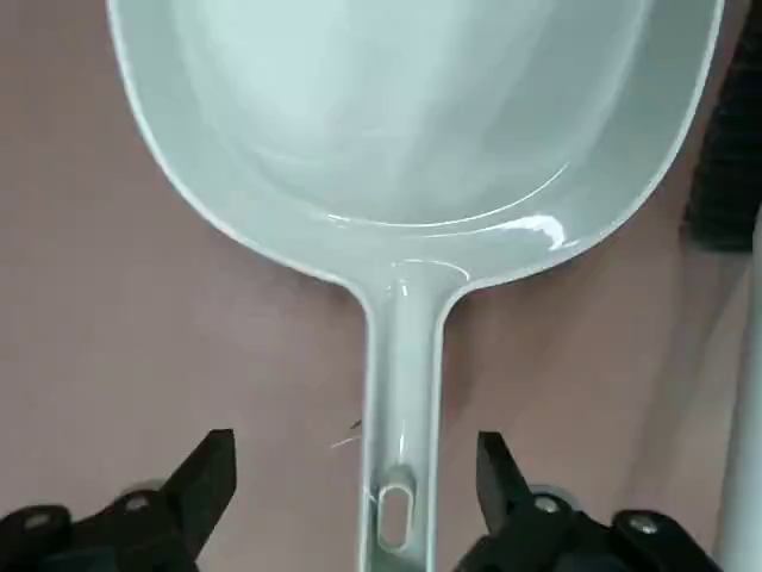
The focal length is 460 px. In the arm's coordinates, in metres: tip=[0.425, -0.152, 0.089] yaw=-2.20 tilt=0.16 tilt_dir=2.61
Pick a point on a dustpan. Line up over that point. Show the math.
Dustpan: at (405, 179)
Going straight down, the gripper lands at: (360, 424)
Offset right in the picture ≈ 0.020 m
Offset up in the picture ≈ 0.083 m
Picture right, in the arm's axes = (cos(yaw), sin(yaw)) = (cos(-2.20), sin(-2.20)) = (-0.589, -0.808)
Picture up, in the arm's axes = (-sin(yaw), cos(yaw)) = (0.808, -0.589)
Move = offset right · picture right + offset up · picture up = 0.020 · (-0.589, -0.808) + 0.083 · (0.808, -0.589) = (0.055, -0.065) m
New position = tip + move = (0.425, -0.152) + (0.055, -0.065) = (0.480, -0.217) m
Distance to move = √(0.055² + (-0.065)²) = 0.085 m
Lined up before moving (within 0.02 m)? 0.085 ≥ 0.02, so no
